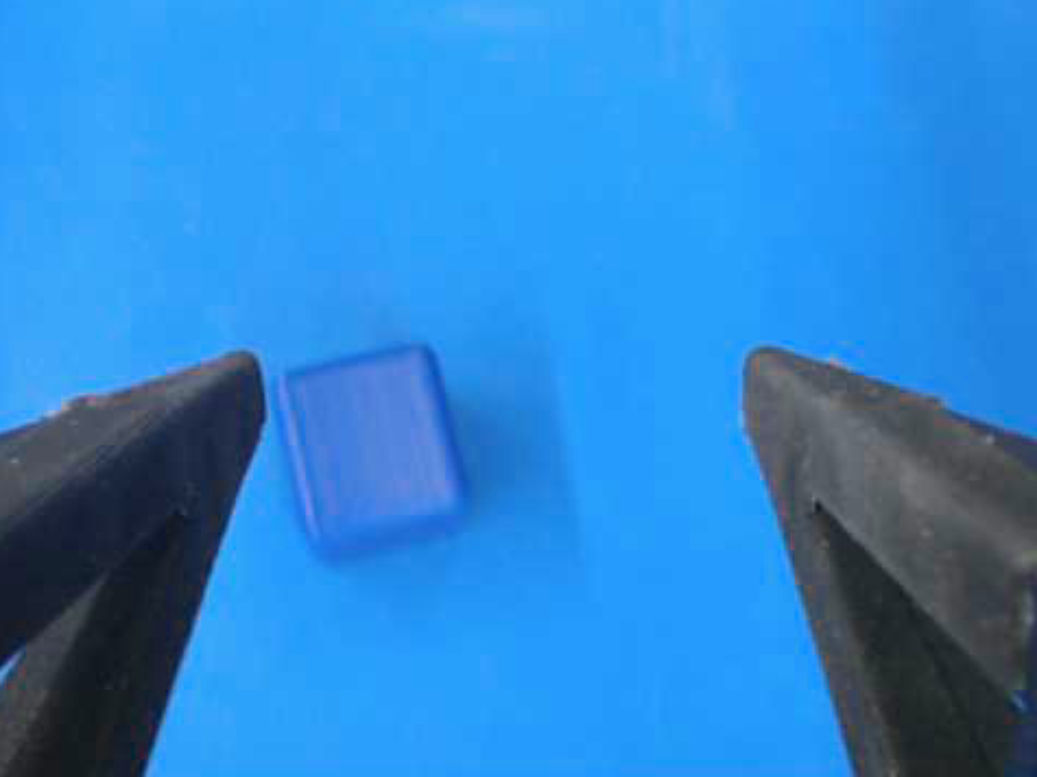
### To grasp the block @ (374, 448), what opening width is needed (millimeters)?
About 38 mm.

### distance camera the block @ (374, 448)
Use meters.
About 0.323 m.

